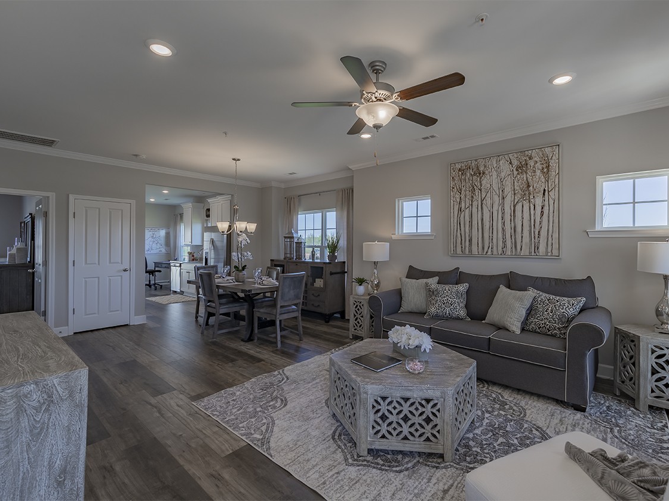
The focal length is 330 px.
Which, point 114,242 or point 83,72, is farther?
point 114,242

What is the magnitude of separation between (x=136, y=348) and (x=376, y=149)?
4129mm

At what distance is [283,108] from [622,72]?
2.84m

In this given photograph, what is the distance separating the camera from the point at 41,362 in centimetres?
131

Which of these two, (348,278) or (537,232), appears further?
(348,278)

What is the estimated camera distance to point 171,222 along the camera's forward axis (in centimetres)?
1078

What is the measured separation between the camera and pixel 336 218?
20.0 feet

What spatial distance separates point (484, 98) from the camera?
3071mm

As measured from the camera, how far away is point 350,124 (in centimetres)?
375

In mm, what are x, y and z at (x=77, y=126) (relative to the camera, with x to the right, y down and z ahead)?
(-2897, -1404, 3740)

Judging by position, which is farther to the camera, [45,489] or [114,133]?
[114,133]

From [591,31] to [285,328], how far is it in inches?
186

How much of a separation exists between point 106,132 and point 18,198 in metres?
6.17

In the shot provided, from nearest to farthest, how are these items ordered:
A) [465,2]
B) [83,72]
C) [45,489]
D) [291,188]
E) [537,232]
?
1. [45,489]
2. [465,2]
3. [83,72]
4. [537,232]
5. [291,188]

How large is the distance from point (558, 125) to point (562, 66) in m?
1.29

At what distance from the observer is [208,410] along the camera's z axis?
269 centimetres

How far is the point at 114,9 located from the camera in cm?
190

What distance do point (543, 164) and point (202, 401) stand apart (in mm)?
4214

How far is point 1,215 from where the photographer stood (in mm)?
7610

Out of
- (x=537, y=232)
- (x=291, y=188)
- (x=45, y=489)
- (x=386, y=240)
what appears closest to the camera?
(x=45, y=489)

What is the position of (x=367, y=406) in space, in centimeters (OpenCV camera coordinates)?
(21, 100, 214)

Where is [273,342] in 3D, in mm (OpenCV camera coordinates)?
(-830, 1256, 4556)

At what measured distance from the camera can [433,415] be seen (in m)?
2.12
